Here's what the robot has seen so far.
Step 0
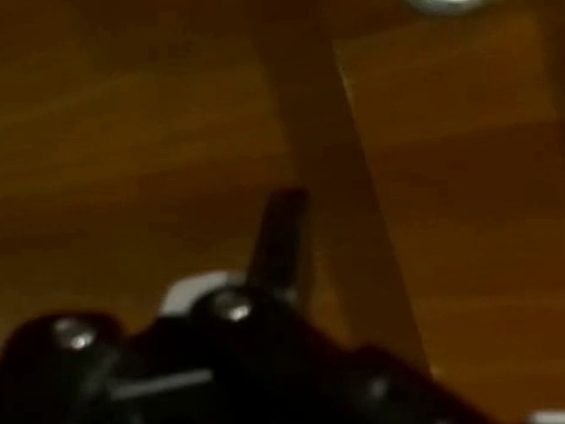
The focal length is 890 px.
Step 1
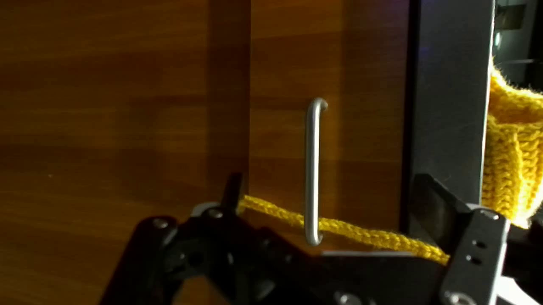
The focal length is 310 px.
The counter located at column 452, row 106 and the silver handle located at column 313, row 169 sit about 9.4 centimeters from each other.
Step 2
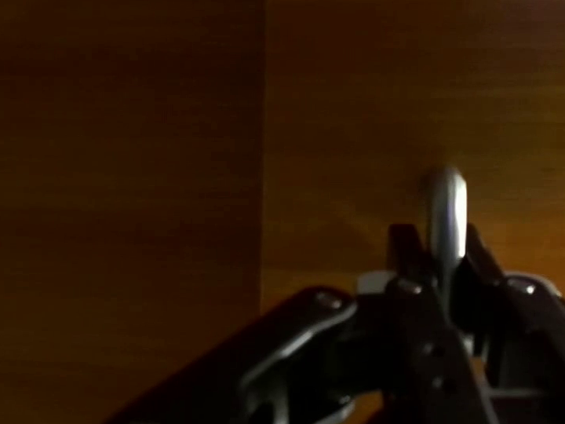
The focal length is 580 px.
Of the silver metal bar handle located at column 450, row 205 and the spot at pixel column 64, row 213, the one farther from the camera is the spot at pixel column 64, row 213.
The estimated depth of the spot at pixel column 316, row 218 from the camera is 17.9 centimeters.
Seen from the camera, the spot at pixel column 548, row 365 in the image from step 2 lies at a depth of 9.5 centimeters.
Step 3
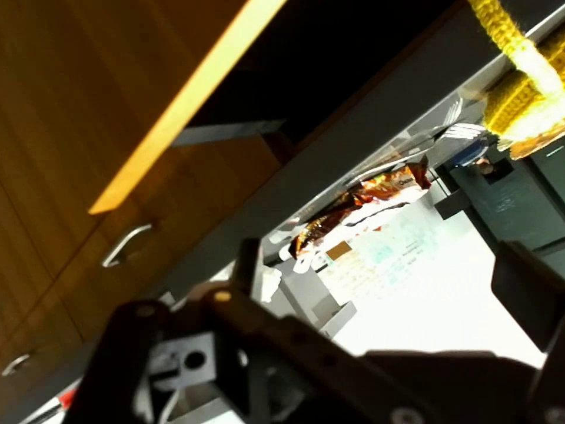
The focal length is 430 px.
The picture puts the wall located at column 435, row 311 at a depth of 477.1 centimeters.
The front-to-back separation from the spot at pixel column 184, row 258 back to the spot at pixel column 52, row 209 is 19.3 centimeters.
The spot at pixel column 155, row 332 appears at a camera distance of 10.0 centimeters.
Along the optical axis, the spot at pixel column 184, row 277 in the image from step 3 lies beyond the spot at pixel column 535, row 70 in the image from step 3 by 19.9 centimeters.
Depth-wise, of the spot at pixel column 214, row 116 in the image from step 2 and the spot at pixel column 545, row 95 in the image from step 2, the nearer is the spot at pixel column 545, row 95 in the image from step 2.
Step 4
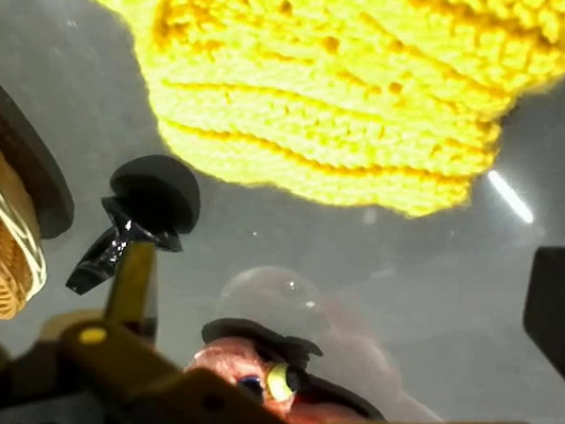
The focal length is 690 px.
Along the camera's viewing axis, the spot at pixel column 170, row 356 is 60.2 centimeters out.
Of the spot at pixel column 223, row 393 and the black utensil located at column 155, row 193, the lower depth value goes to the spot at pixel column 223, row 393.
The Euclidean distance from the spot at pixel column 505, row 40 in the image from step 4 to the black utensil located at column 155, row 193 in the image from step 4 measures 26.3 centimeters.
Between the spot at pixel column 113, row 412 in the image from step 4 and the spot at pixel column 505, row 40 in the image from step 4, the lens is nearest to the spot at pixel column 113, row 412 in the image from step 4.
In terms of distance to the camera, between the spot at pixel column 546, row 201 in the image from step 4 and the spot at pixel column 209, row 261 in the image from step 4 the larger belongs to the spot at pixel column 209, row 261 in the image from step 4.
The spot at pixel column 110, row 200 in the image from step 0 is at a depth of 40.2 centimeters.
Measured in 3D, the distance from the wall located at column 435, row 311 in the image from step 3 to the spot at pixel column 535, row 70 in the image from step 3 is 491.9 centimeters.
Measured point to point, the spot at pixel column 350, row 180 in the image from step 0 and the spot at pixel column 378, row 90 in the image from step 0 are 3.9 centimeters apart.
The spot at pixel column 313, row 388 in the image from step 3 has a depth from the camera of 7.9 centimeters.
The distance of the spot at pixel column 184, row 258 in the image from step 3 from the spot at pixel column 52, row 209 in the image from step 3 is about 31.0 centimeters.
